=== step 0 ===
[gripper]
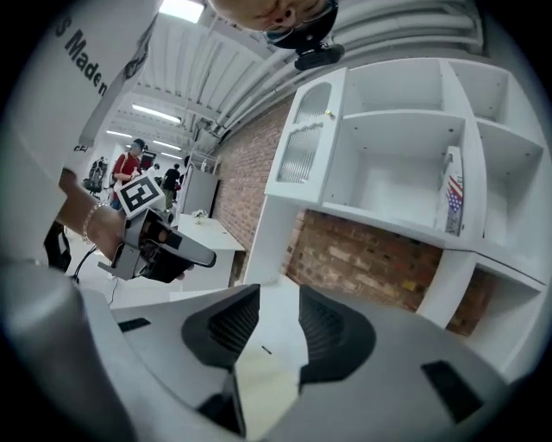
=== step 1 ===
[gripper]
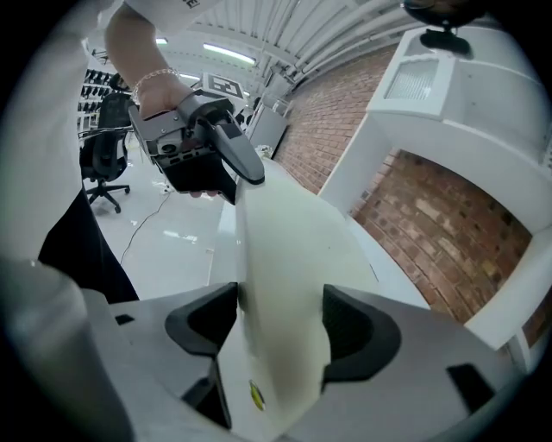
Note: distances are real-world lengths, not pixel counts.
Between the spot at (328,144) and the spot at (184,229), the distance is 1.68 metres.
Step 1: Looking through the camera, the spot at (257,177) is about 0.13 metres away.
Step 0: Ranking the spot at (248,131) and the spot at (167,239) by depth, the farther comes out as the spot at (248,131).
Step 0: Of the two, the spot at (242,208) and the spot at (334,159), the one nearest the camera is the spot at (334,159).
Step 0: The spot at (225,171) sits 2.14 metres from the camera.
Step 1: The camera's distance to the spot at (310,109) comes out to 1.48 metres.
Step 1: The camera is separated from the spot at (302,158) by 1.36 metres.
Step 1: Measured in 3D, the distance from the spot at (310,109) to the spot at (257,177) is 2.07 metres.
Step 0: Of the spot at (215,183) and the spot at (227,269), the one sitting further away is the spot at (215,183).
